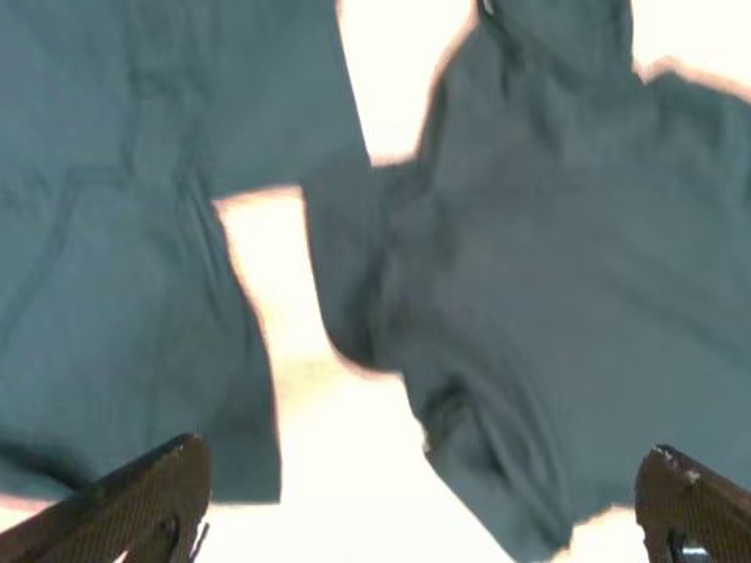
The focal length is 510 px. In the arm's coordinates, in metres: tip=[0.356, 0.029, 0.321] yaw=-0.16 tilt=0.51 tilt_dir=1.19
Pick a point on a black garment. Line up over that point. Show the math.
Black garment: pixel (625, 274)
Where the gripper would land: (377, 338)
Gap right in the picture: about 0.216 m
Gap up in the picture: about 0.057 m
Picture right, in the arm's axes = (cos(yaw), sin(yaw)) = (cos(-0.16), sin(-0.16)) = (0.987, -0.159)
Picture up, in the arm's axes = (-sin(yaw), cos(yaw)) = (0.159, 0.987)
Move = gap right * picture right + gap up * picture up = 0.216 * (0.987, -0.159) + 0.057 * (0.159, 0.987) = (0.222, 0.022) m
New position = tip + move = (0.356, 0.029) + (0.222, 0.022) = (0.578, 0.051) m
Length of the move = sqrt(0.222^2 + 0.022^2) = 0.223 m
Lined up before moving (within 0.02 m)? 0.223 >= 0.02, so no
